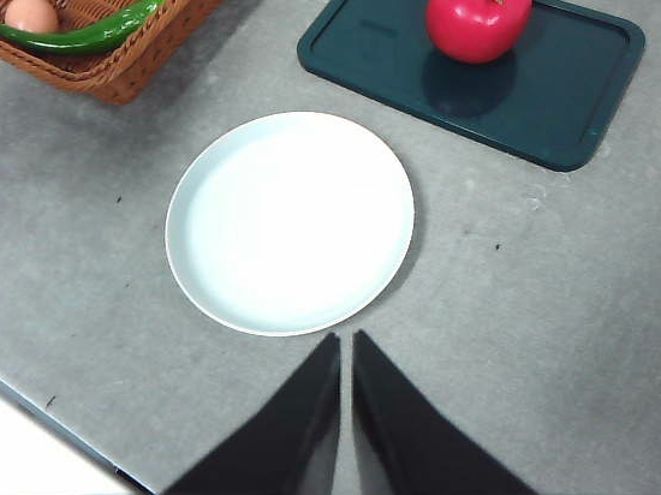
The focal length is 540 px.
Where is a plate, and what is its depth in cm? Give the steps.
Location: (290, 220)
Opposite edges: (202, 311), (377, 136)
Size in pixels = √((377 - 202)² + (311 - 136)²) = 247 px
Real size ≈ 18.6 cm
Distance from the camera = focal length · real size / size in pixels = 540 · 18.6 / 247 = 40.7 cm
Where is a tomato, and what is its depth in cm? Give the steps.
Location: (480, 4)
Opposite edges: (426, 9), (530, 9)
Size in pixels = 530 - 426 = 104 px
Real size ≈ 8.0 cm
Distance from the camera = focal length · real size / size in pixels = 540 · 8.0 / 104 = 41.5 cm
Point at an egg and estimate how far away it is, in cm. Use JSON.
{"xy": [30, 13], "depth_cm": 48.6}
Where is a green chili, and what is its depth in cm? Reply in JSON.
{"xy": [102, 35], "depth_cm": 48.1}
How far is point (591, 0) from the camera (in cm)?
48.9
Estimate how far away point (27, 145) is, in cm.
47.9
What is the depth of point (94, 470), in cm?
35.1
